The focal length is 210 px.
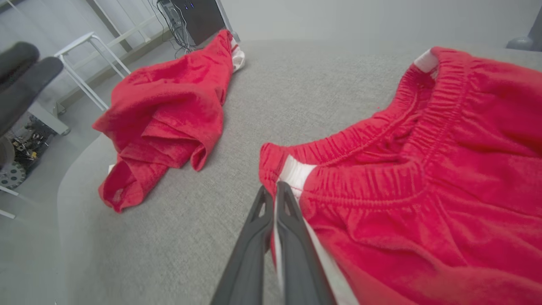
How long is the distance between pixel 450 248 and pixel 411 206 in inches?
0.91

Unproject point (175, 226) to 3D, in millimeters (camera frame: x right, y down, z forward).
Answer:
(-79, 48, 174)

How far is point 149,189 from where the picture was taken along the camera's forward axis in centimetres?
21.1

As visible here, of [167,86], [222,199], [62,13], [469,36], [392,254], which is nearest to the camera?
[392,254]

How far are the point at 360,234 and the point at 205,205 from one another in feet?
0.399

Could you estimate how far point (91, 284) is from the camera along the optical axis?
6.94 inches

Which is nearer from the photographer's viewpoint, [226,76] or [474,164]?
[474,164]

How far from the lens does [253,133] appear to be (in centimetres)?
20.8

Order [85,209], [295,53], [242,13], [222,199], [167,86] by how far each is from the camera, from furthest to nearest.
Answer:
[242,13], [295,53], [85,209], [167,86], [222,199]

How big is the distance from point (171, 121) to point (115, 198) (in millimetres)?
103

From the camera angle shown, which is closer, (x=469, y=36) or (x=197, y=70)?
(x=197, y=70)

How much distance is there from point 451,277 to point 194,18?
2014mm

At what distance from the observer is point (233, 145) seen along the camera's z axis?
20.6 centimetres

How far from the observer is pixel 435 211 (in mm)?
102

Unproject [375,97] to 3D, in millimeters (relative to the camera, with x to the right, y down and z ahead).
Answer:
(94, -65, 186)

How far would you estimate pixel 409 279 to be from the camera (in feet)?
0.297

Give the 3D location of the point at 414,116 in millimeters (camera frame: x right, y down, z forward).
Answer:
(95, -35, 136)

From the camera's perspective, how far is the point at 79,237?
225 millimetres

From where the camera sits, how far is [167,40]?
2.344 meters

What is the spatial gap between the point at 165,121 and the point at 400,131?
199 mm

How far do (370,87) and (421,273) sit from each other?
168mm

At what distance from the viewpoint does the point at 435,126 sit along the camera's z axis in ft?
0.389

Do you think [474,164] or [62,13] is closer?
[474,164]
